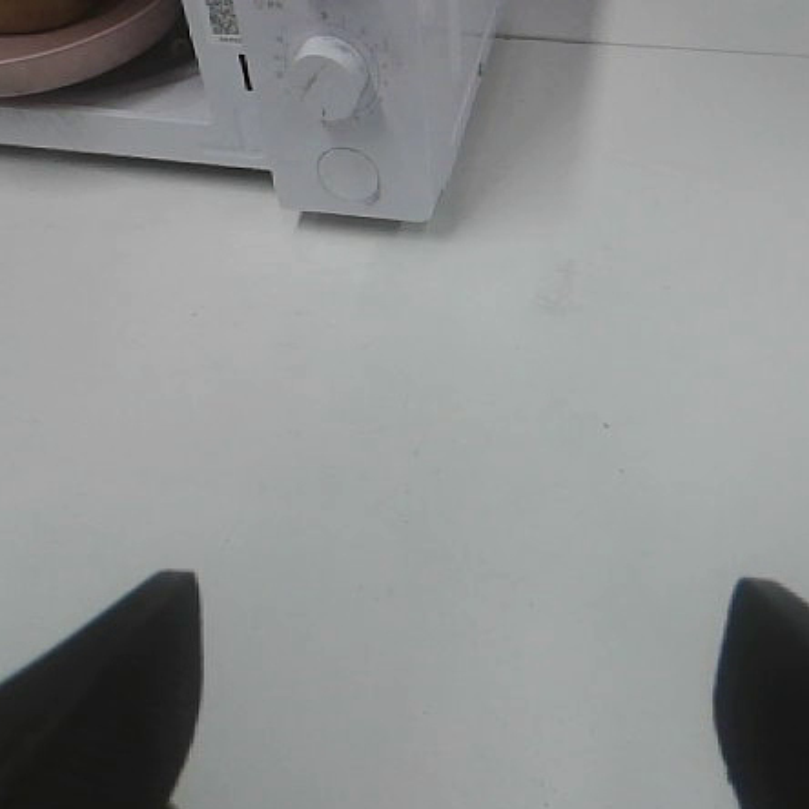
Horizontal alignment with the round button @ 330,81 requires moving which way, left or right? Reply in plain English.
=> Confirmed: left.
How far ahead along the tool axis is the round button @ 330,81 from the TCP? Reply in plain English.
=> About 36.9 centimeters along the axis.
